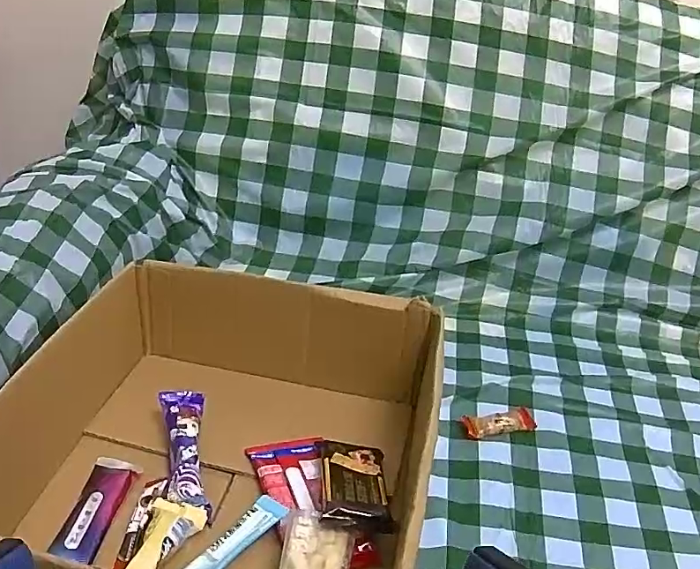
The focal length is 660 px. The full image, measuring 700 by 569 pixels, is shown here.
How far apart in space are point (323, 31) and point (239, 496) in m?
0.58

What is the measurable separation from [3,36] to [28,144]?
0.689 ft

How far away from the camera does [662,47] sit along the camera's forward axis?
0.74 metres

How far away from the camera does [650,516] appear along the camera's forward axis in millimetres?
507

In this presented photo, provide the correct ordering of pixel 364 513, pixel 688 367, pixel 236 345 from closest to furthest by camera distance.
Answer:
pixel 364 513 → pixel 236 345 → pixel 688 367

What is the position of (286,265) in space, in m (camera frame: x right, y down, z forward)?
(-0.081, -0.025, 0.838)

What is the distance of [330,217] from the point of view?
828 mm

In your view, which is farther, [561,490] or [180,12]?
[180,12]

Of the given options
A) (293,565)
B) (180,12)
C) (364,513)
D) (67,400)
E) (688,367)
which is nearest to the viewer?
(293,565)

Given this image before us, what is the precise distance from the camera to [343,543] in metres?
0.39

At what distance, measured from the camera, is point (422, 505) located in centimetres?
33.6

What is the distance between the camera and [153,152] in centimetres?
79.5

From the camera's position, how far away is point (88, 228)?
625 mm

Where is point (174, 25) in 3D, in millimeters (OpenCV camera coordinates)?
(-218, -349, 805)

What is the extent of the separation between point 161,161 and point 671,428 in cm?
66.1

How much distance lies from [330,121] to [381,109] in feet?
0.21

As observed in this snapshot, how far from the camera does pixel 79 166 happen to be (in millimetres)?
715

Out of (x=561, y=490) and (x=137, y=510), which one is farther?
(x=561, y=490)

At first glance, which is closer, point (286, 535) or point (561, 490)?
point (286, 535)

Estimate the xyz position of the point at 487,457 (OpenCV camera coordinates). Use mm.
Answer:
(126, 149, 566)

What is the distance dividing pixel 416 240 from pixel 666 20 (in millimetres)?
452

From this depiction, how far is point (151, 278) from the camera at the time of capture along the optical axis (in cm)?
57.4

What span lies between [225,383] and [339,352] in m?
0.11
